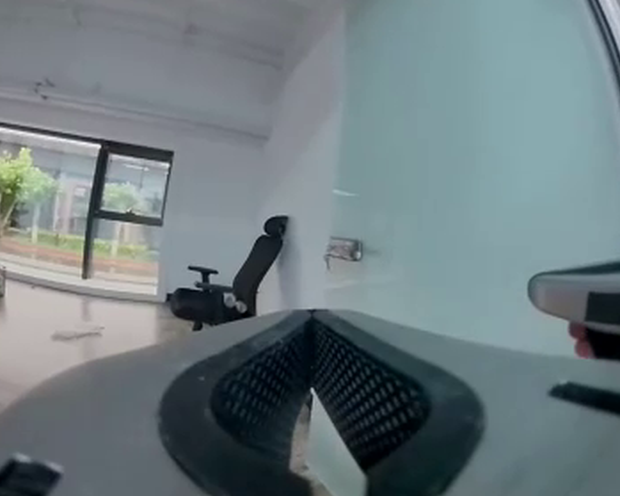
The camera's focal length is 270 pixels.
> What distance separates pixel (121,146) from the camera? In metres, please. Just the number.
2.66
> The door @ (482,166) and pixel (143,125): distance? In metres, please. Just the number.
3.40
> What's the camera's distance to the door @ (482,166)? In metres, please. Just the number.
0.55
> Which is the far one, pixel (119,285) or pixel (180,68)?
pixel (119,285)
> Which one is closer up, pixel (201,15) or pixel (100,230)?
pixel (201,15)
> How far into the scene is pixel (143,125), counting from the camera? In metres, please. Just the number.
2.62
